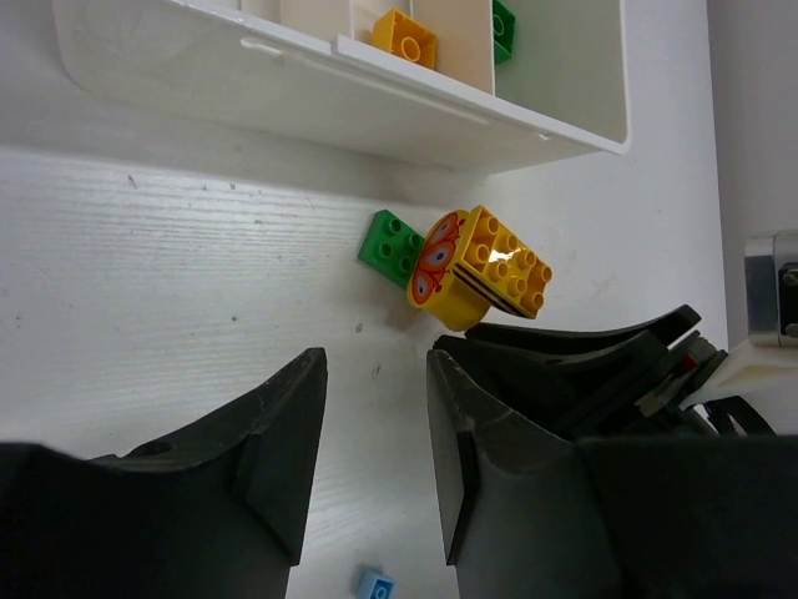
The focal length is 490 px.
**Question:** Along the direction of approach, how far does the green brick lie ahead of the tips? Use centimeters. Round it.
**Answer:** 12 cm

